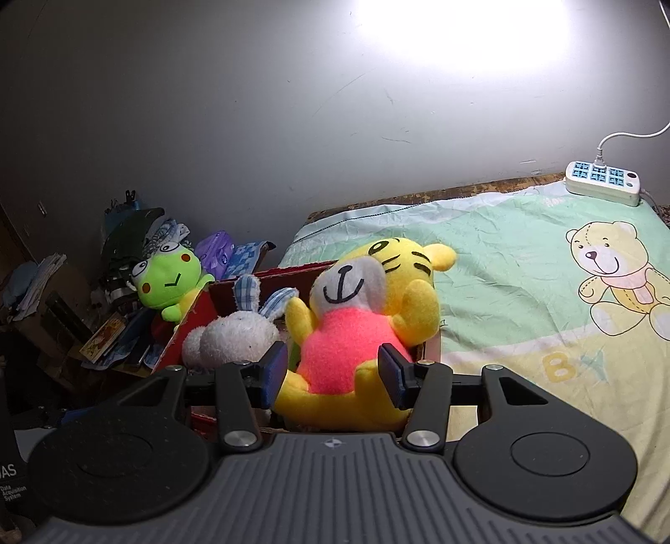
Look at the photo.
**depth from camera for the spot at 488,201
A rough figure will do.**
About 517 millimetres.

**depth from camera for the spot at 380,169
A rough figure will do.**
About 661 millimetres.

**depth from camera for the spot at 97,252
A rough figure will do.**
About 1151 millimetres.

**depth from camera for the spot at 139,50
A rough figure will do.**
About 539 millimetres.

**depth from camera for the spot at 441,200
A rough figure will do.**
About 573 millimetres.

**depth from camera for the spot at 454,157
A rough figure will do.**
About 598 millimetres.

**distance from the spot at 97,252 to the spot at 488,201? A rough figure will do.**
1530 millimetres or so.

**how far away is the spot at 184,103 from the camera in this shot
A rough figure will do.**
The spot at 184,103 sits about 638 millimetres away.

